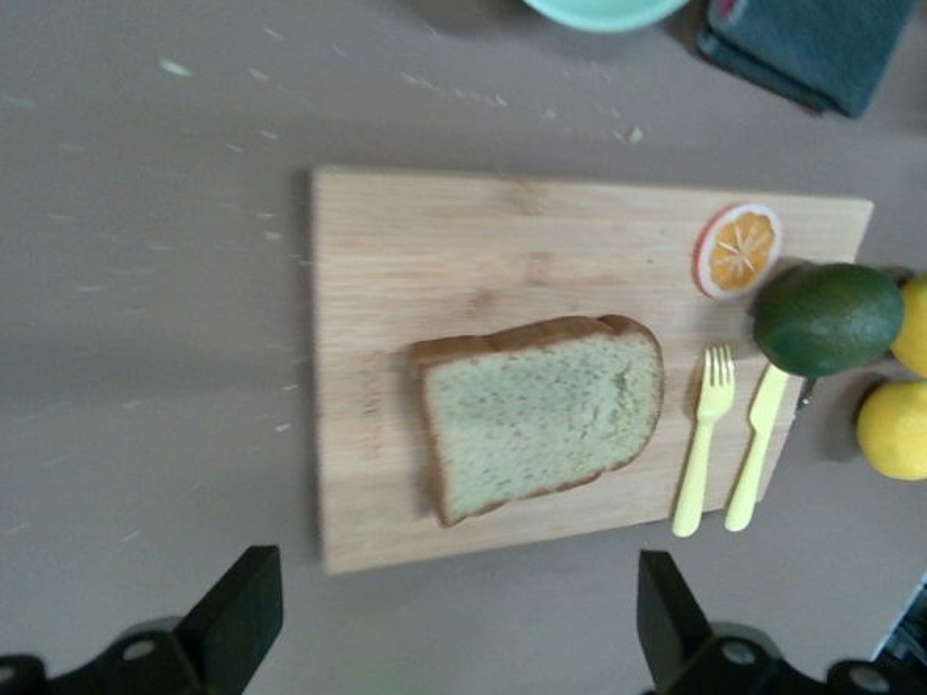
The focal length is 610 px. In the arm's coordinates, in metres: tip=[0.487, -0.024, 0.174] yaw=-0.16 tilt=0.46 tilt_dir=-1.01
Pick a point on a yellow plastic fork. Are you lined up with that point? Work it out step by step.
Yellow plastic fork: at (717, 365)
Spot straight below the gripper: (378, 327)
Error right in the picture: about 0.207 m
Error up in the picture: about -0.056 m
Picture right, in the arm's axes = (cos(yaw), sin(yaw)) = (cos(-0.16), sin(-0.16)) = (0.987, -0.159)
Picture up, in the arm's axes = (-sin(yaw), cos(yaw)) = (0.159, 0.987)
Move = error right * picture right + error up * picture up = 0.207 * (0.987, -0.159) + (-0.056) * (0.159, 0.987) = (0.195, -0.088) m
Target = tip + move = (0.487, -0.024) + (0.195, -0.088) = (0.682, -0.112) m
Distance to move = sqrt(0.195^2 + (-0.088)^2) = 0.214 m
Lined up (within 0.02 m)? 0.214 >= 0.02, so no
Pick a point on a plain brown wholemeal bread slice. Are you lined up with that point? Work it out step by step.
Plain brown wholemeal bread slice: at (537, 407)
Spot straight below the gripper: (378, 327)
Error right in the picture: about 0.081 m
Error up in the picture: about -0.055 m
Picture right, in the arm's axes = (cos(yaw), sin(yaw)) = (cos(-0.16), sin(-0.16)) = (0.987, -0.159)
Picture up, in the arm's axes = (-sin(yaw), cos(yaw)) = (0.159, 0.987)
Move = error right * picture right + error up * picture up = 0.081 * (0.987, -0.159) + (-0.055) * (0.159, 0.987) = (0.071, -0.067) m
Target = tip + move = (0.487, -0.024) + (0.071, -0.067) = (0.558, -0.091) m
Distance to move = sqrt(0.071^2 + (-0.067)^2) = 0.098 m
Lined up (within 0.02 m)? 0.098 >= 0.02, so no
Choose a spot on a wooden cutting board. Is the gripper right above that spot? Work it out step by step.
Wooden cutting board: at (423, 255)
Spot straight below the gripper: (378, 327)
Error right in the picture: about 0.025 m
Error up in the picture: about 0.035 m
Picture right, in the arm's axes = (cos(yaw), sin(yaw)) = (cos(-0.16), sin(-0.16)) = (0.987, -0.159)
Picture up, in the arm's axes = (-sin(yaw), cos(yaw)) = (0.159, 0.987)
Move = error right * picture right + error up * picture up = 0.025 * (0.987, -0.159) + 0.035 * (0.159, 0.987) = (0.030, 0.031) m
Target = tip + move = (0.487, -0.024) + (0.030, 0.031) = (0.517, 0.007) m
Distance to move = sqrt(0.030^2 + 0.031^2) = 0.043 m
Lined up (within 0.02 m)? 0.043 >= 0.02, so no
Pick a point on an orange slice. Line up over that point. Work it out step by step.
Orange slice: at (739, 246)
Spot straight below the gripper: (378, 327)
Error right in the picture: about 0.207 m
Error up in the picture: about 0.022 m
Picture right, in the arm's axes = (cos(yaw), sin(yaw)) = (cos(-0.16), sin(-0.16)) = (0.987, -0.159)
Picture up, in the arm's axes = (-sin(yaw), cos(yaw)) = (0.159, 0.987)
Move = error right * picture right + error up * picture up = 0.207 * (0.987, -0.159) + 0.022 * (0.159, 0.987) = (0.208, -0.011) m
Target = tip + move = (0.487, -0.024) + (0.208, -0.011) = (0.695, -0.035) m
Distance to move = sqrt(0.208^2 + (-0.011)^2) = 0.208 m
Lined up before moving (within 0.02 m)? 0.208 >= 0.02, so no
